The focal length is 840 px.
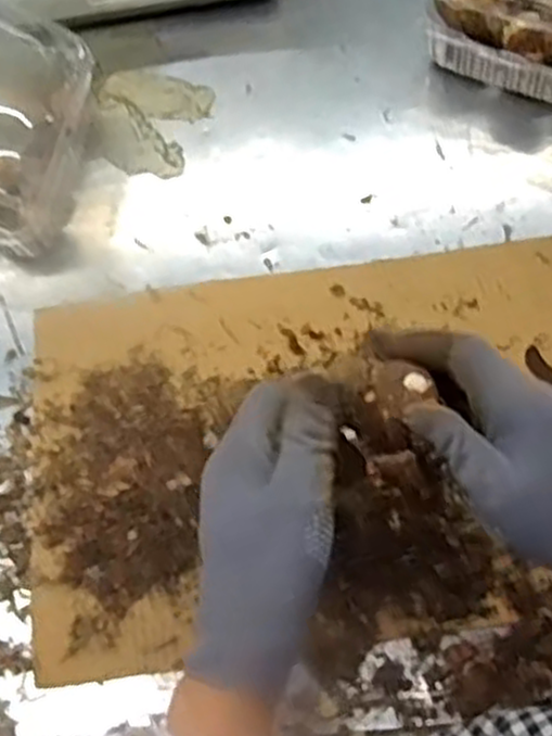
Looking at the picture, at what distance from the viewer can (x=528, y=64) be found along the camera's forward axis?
63.3 cm

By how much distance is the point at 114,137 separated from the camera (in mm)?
693

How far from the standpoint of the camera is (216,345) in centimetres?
61.6

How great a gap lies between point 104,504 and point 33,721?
14.1 centimetres

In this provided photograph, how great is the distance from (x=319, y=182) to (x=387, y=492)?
0.253 meters

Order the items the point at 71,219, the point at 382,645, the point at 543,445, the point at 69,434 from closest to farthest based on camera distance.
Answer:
the point at 543,445 → the point at 382,645 → the point at 69,434 → the point at 71,219

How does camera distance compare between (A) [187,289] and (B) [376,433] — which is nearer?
(B) [376,433]

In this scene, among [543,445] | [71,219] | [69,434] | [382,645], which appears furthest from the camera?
[71,219]

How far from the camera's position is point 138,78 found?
2.321ft

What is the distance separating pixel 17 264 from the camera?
0.675 m

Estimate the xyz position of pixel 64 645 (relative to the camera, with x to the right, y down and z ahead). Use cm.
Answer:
(-13.5, 17.8, 55.4)

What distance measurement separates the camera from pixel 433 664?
1.739 ft

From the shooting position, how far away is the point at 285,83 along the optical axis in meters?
0.704

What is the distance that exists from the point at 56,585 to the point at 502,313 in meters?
0.363

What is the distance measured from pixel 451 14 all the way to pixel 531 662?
1.551ft

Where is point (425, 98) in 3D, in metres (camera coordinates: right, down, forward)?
(0.128, -0.229, 0.710)

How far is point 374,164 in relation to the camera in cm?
66.8

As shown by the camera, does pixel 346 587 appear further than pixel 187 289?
No

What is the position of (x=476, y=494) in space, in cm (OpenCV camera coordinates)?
(9.0, 5.6, 37.2)

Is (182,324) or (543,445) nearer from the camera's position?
(543,445)

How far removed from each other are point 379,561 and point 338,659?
0.066m

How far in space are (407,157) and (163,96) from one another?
208mm

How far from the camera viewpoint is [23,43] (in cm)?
61.9
